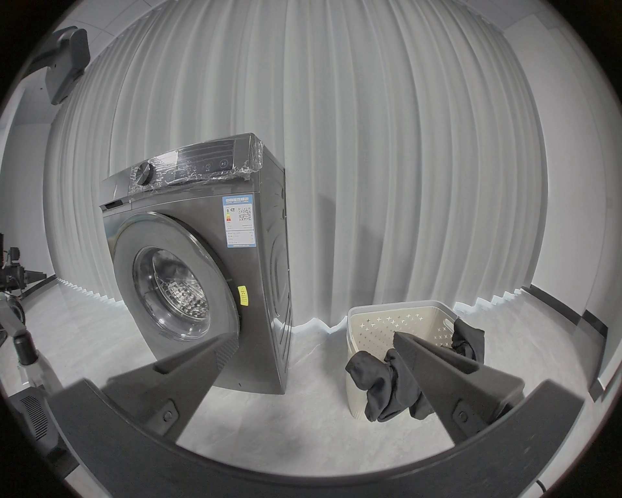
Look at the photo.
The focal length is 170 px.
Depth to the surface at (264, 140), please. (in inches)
Estimated at 26.9 inches.
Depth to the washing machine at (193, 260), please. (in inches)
Estimated at 12.8 inches.
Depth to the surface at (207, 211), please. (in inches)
Estimated at 12.8 inches.
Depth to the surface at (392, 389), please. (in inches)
Estimated at 10.8 inches.
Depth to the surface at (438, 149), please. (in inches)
Estimated at 26.0 inches.
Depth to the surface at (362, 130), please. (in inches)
Estimated at 26.2 inches.
